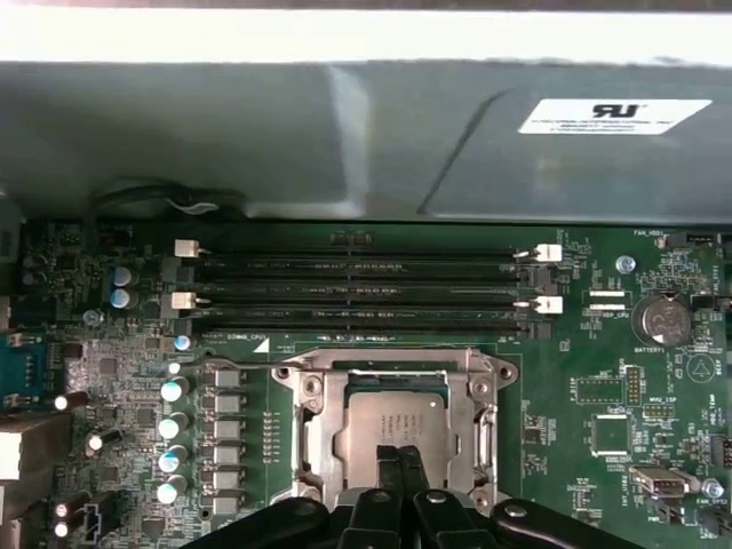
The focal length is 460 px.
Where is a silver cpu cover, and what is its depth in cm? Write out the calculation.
Pixel: (351, 411)
Opposite edges: (293, 426), (496, 431)
Size in pixels = sqrt((496 - 293)^2 + (431 - 426)^2) = 203 px
Physical size: about 8.3 cm
Depth = focal length * physical size / size in pixels = 460 * 8.3 / 203 = 18.8 cm
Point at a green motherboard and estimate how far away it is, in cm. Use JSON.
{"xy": [613, 403], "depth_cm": 19.1}
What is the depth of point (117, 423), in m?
0.189
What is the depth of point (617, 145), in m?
0.103
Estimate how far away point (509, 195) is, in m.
0.153
